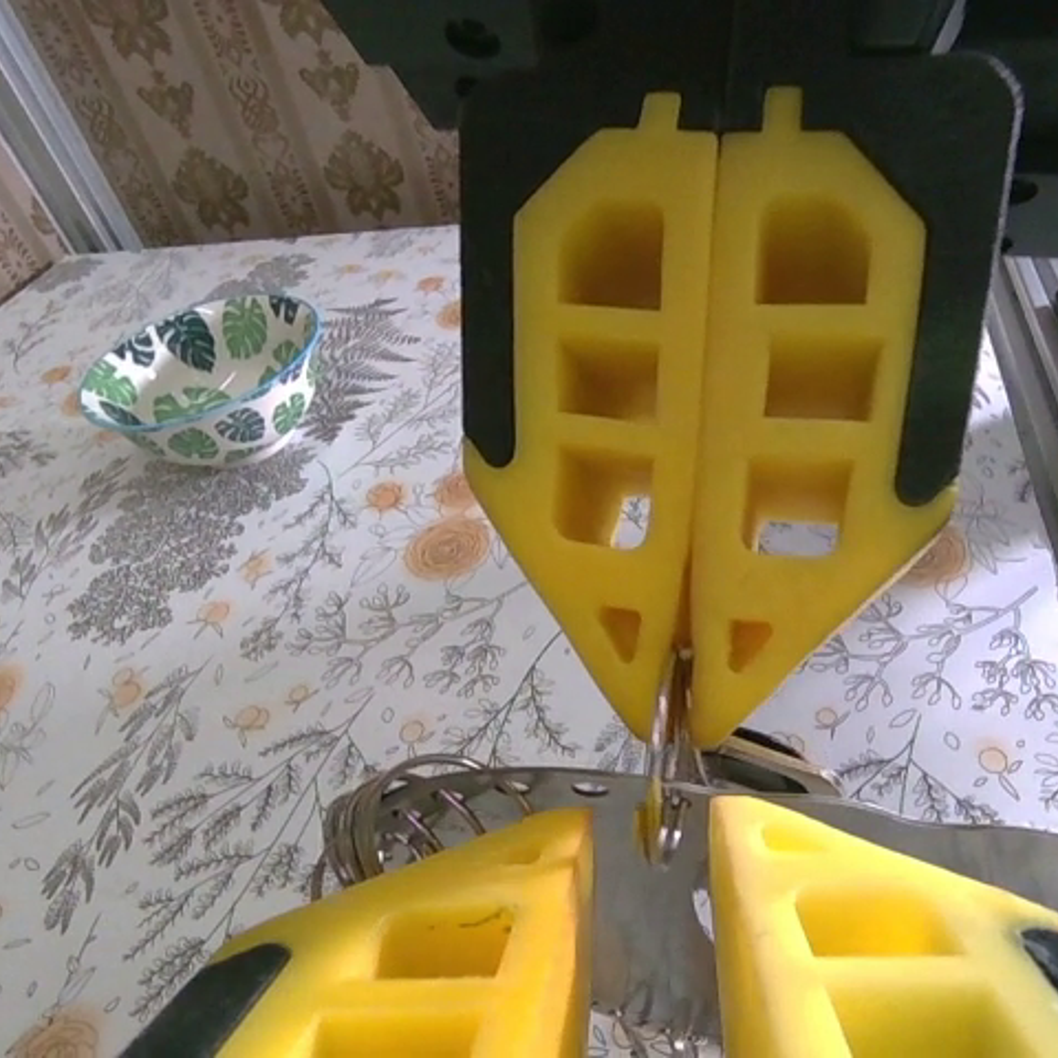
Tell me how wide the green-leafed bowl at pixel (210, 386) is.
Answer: 115 mm
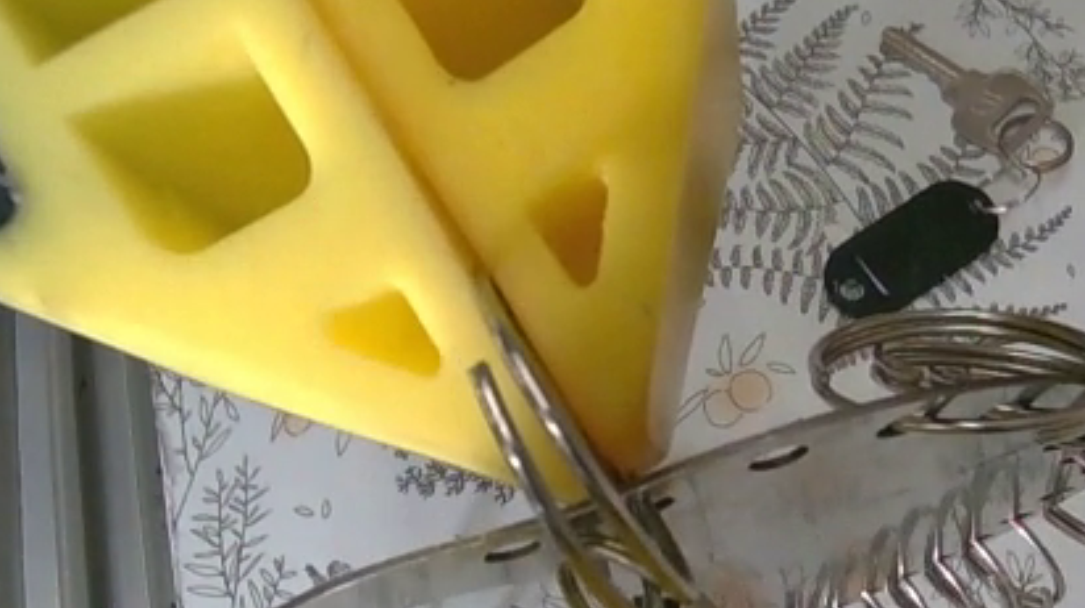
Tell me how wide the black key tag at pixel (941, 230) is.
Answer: 22 mm
